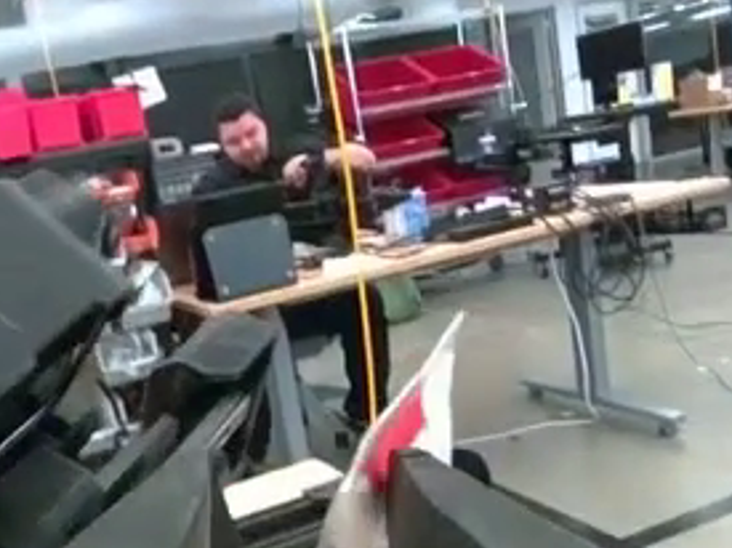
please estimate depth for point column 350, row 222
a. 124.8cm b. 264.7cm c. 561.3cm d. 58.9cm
b
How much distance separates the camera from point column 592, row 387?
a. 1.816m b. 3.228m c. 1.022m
b
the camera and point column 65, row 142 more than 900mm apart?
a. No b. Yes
b
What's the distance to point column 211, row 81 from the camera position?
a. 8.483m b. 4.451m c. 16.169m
b
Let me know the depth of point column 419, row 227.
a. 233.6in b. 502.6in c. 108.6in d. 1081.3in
c
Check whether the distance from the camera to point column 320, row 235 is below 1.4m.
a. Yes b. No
b
